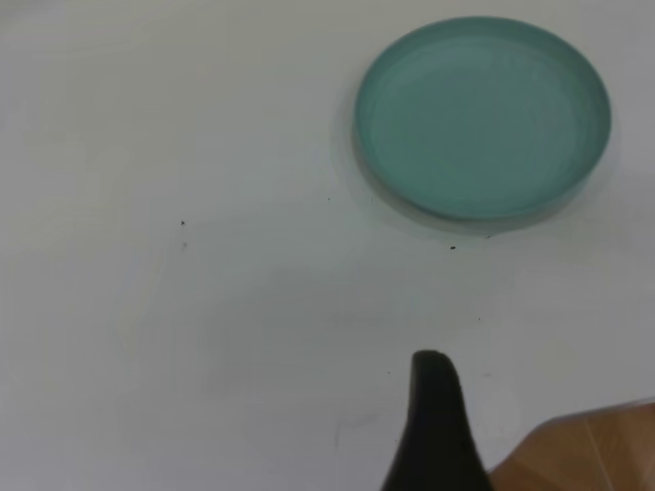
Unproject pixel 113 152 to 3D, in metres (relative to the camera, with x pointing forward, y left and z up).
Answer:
(0.537, 0.188, 0.085)

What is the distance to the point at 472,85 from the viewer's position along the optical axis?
21.04 inches

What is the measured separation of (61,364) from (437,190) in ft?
1.01

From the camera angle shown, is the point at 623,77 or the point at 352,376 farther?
the point at 623,77

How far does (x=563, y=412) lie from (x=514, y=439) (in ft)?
0.12

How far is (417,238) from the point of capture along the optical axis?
47.8 centimetres

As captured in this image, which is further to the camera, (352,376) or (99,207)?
(99,207)

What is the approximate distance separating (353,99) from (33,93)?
29.2 cm

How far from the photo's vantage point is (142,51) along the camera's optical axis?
1.924 ft

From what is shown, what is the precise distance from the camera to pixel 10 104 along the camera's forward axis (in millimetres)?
570

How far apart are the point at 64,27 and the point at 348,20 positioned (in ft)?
0.90

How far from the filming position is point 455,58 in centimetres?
54.5

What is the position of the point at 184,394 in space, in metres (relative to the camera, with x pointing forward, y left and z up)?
(0.439, 0.104, -0.099)

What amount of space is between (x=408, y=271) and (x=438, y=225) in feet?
0.15

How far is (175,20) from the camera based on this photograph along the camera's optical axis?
60.1 cm

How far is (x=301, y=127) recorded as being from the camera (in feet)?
1.75

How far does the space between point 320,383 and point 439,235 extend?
0.14 metres

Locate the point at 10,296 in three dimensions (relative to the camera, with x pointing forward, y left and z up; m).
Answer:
(0.483, 0.247, -0.033)

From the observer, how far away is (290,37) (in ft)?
1.90

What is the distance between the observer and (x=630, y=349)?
0.43 m
